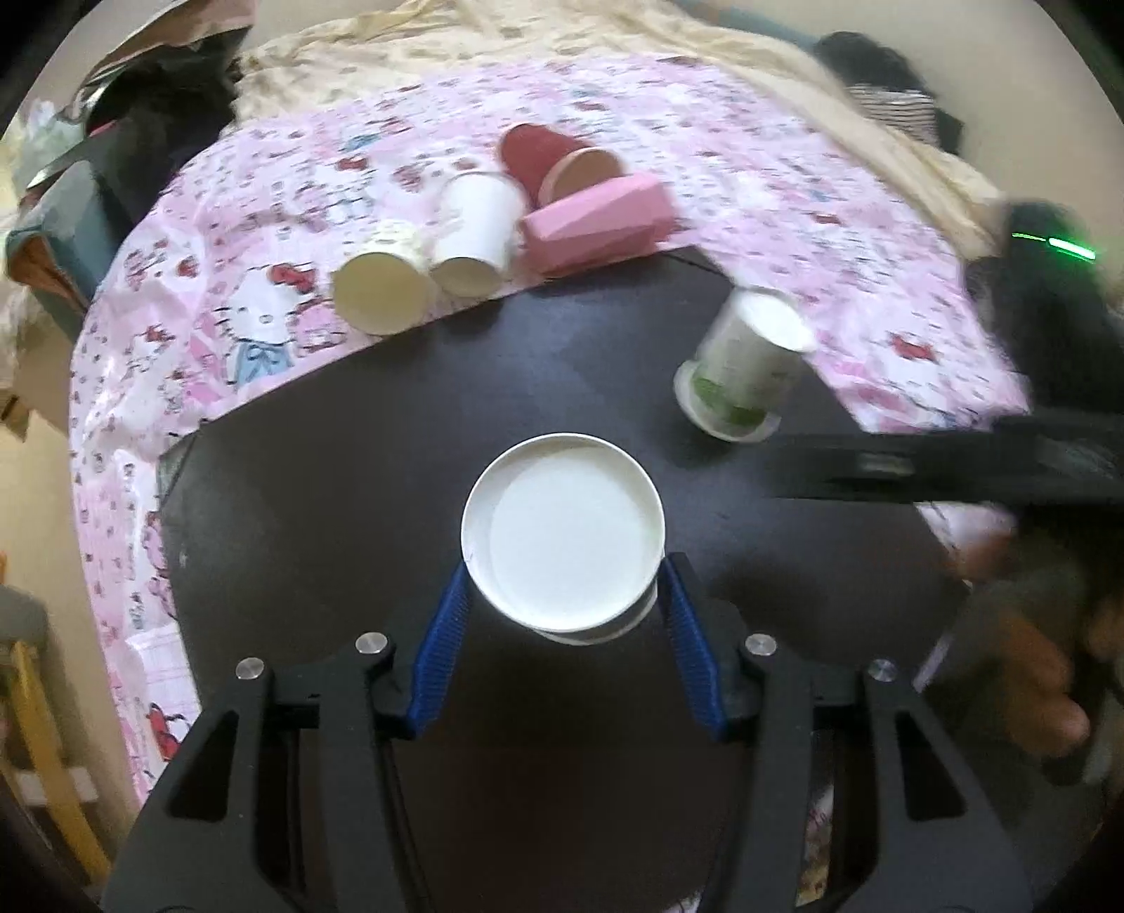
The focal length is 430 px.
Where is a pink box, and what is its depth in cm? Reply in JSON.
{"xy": [615, 220], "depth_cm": 30.5}
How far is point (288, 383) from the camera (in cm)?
25.8
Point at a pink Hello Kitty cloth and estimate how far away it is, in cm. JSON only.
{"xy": [212, 309], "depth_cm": 26.4}
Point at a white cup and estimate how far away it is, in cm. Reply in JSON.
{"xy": [563, 518], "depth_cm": 10.3}
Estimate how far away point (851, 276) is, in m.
0.363
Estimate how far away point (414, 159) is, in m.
0.392
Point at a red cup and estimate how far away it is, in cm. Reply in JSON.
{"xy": [552, 166], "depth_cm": 30.9}
